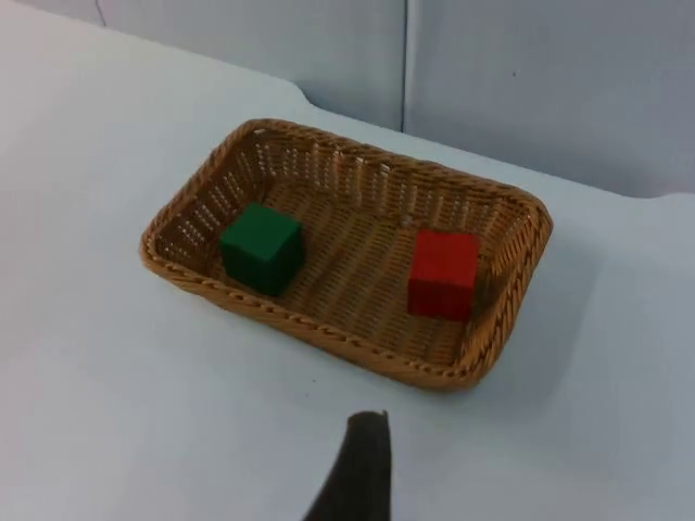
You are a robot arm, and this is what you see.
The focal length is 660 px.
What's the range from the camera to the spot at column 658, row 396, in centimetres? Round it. 50 cm
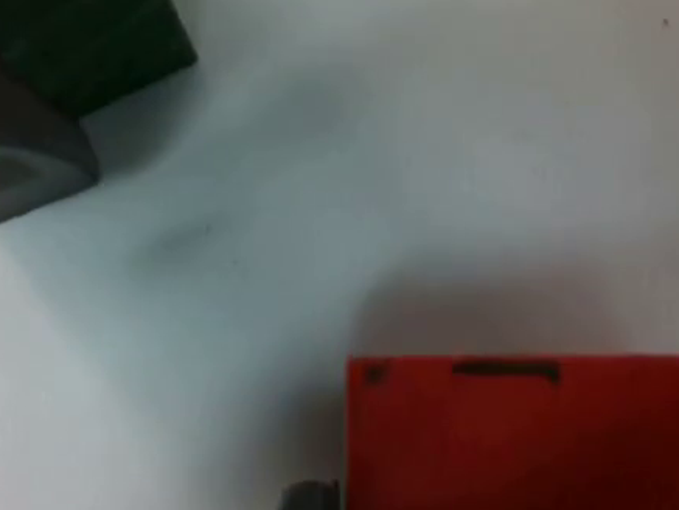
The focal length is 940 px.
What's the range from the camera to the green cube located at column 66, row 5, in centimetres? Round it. 13 cm
